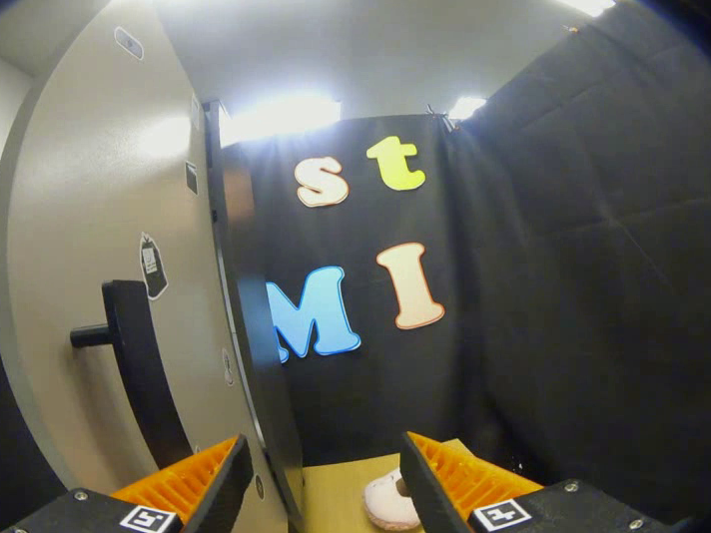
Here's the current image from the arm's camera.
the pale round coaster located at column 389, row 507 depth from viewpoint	42 centimeters.
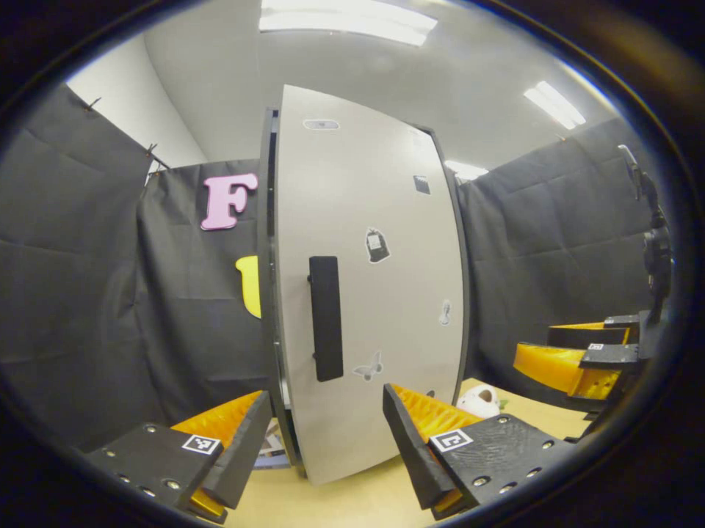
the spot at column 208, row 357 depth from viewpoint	79 centimeters.
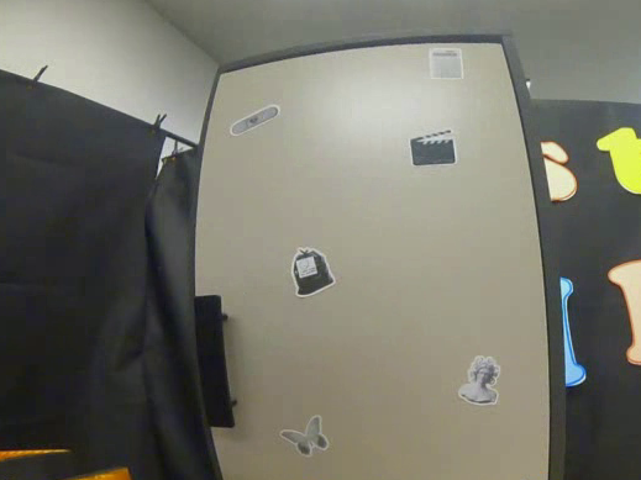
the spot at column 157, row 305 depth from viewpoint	91 centimeters.
